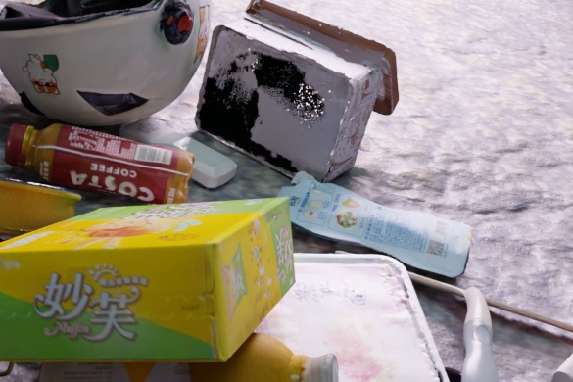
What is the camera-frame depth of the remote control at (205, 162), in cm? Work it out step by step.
Opposite edges: (131, 124), (230, 180)
Real span parallel to the image plane ≈ 11.8 cm
Apparent span = √((230 − 131)² + (180 − 124)²) = 114 px
Focal length ≈ 900 px
Distance = focal length × real span ÷ apparent span = 900 × 11.8 ÷ 114 = 93.2 cm
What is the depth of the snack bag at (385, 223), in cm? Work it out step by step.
Opposite edges: (278, 193), (468, 255)
Real span parallel to the image plane ≈ 19.5 cm
Apparent span = √((468 − 278)² + (255 − 193)²) = 200 px
Distance = focal length × real span ÷ apparent span = 900 × 19.5 ÷ 200 = 87.8 cm
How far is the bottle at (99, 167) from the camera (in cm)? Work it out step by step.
Opposite edges: (6, 143), (189, 181)
Real span parallel to the image plane ≈ 17.7 cm
Apparent span = √((189 − 6)² + (181 − 143)²) = 187 px
Distance = focal length × real span ÷ apparent span = 900 × 17.7 ÷ 187 = 85.2 cm
